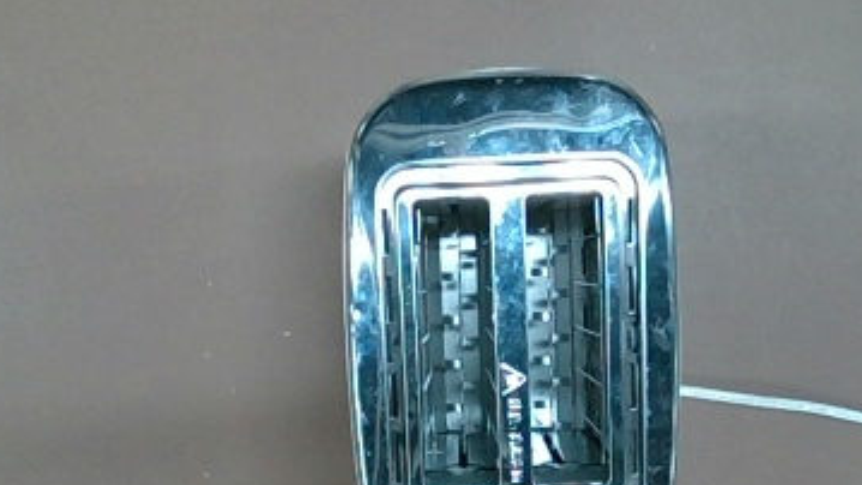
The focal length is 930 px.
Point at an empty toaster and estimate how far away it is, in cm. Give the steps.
Position in the image: (512, 334)
Opposite edges: (345, 348), (679, 336)
Span in pixels = sqrt((679 - 345)^2 + (348 - 336)^2) = 334 px
Actual span ≈ 15.6 cm
Distance = focal length * actual span / span in pixels = 930 * 15.6 / 334 = 43.4 cm
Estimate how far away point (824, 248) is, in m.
0.60
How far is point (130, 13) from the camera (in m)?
0.60
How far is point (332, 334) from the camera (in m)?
0.62
